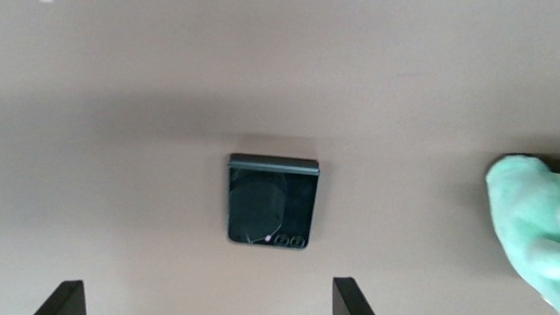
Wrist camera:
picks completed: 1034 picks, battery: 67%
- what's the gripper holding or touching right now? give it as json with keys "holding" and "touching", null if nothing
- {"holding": null, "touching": null}
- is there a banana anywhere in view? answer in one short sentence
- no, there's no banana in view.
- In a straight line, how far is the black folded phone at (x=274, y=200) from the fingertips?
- 18.1 centimeters
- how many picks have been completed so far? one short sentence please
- 1034 picks have been completed so far.
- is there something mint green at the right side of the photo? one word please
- yes
